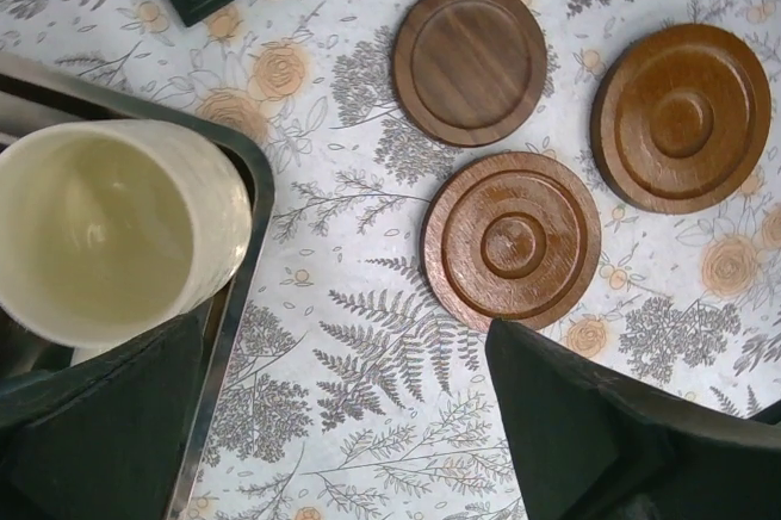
With respect to the fingers, the tray near <10, 97> is located on the left.
The tray near <10, 97> has a depth from the camera of 265 mm.
